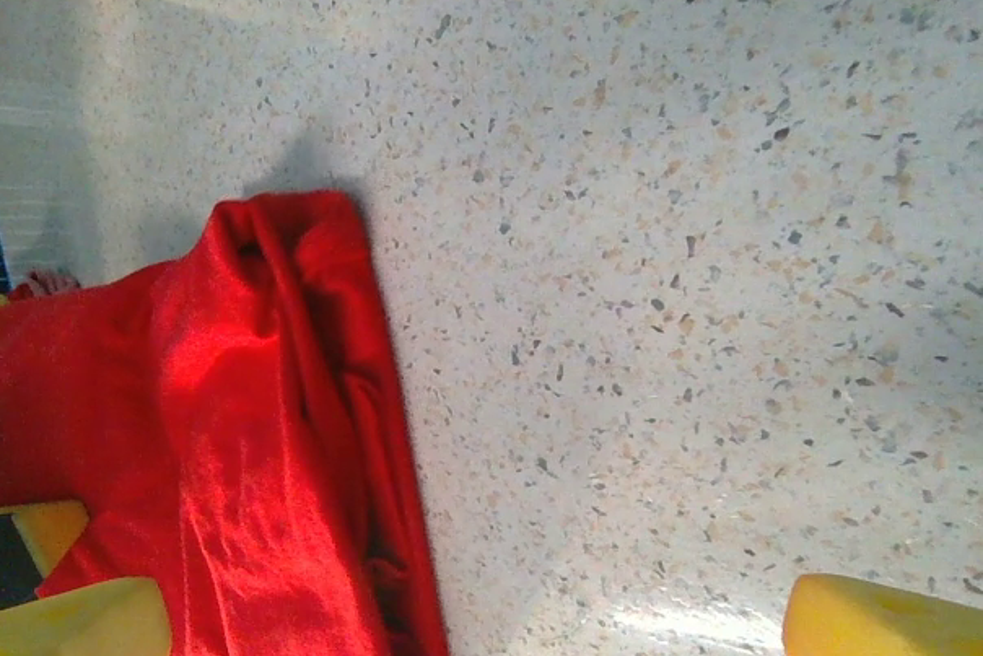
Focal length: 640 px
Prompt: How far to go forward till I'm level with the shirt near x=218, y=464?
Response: Approximately 139 mm.

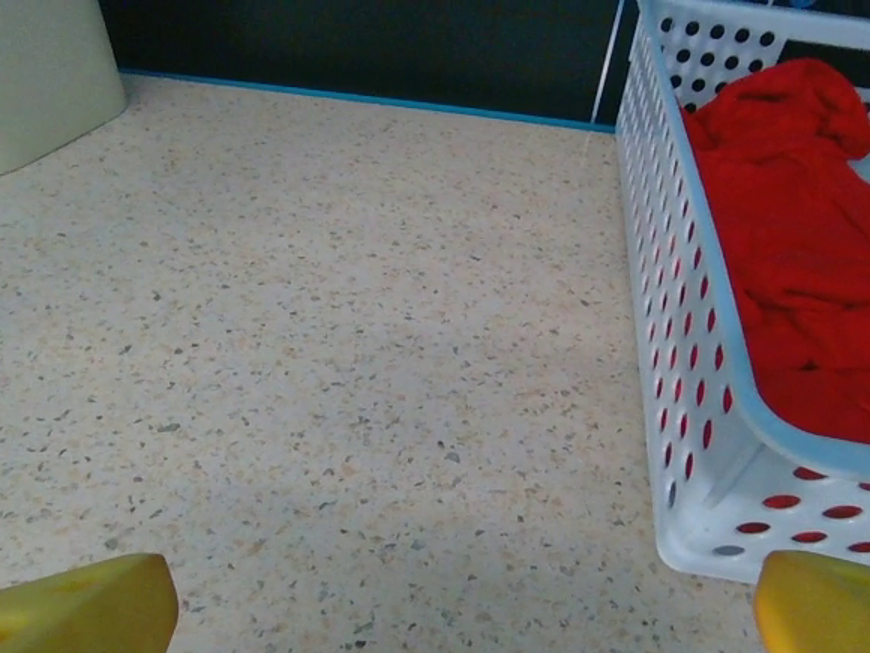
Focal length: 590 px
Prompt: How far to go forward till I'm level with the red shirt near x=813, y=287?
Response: Approximately 153 mm.

